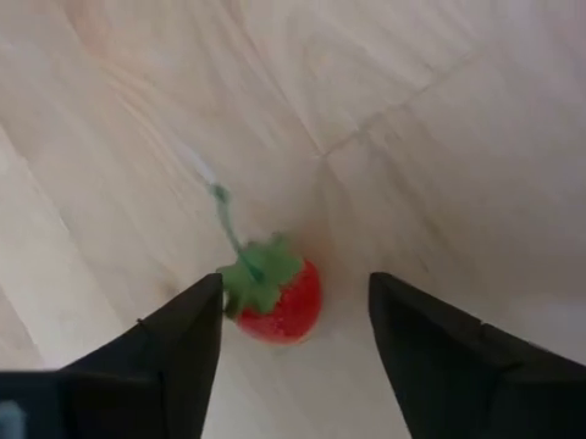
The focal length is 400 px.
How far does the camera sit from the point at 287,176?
116 millimetres

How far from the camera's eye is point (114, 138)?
0.425 ft

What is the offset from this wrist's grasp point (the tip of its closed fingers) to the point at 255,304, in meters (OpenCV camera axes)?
(-0.011, 0.005, 0.002)

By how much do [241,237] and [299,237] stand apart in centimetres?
1.9

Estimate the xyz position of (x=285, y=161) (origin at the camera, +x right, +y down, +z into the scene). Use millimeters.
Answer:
(-3, -17, 116)

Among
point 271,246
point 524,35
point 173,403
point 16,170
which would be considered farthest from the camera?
point 16,170

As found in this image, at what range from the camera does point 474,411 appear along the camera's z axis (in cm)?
6.4

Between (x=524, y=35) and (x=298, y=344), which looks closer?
(x=524, y=35)

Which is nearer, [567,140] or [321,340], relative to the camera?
[567,140]

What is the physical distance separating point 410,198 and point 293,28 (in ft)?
0.185

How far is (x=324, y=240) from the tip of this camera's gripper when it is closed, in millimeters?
17

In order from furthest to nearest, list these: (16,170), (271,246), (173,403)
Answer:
1. (16,170)
2. (271,246)
3. (173,403)

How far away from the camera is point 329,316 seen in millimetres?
120

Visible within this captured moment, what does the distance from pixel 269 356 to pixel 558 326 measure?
7.9 centimetres

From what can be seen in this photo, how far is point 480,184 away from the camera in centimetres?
10.4

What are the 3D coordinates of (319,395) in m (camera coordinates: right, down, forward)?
(0.008, 0.055, 0.124)

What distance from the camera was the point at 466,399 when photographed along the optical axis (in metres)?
0.066

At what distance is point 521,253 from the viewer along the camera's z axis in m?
0.104

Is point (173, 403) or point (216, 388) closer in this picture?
point (173, 403)

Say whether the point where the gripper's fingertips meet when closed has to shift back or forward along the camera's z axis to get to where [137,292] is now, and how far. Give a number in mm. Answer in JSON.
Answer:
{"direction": "forward", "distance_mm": 27}

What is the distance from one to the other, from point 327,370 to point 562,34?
105 mm

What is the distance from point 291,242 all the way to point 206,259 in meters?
0.029

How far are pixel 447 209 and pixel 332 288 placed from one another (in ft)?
0.125

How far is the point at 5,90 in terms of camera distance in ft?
0.455

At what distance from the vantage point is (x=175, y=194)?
4.99 inches

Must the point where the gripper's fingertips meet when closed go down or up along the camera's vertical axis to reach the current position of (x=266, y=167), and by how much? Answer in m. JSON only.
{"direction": "up", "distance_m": 0.035}

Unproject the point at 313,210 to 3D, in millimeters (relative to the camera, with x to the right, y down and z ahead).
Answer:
(6, -3, 116)
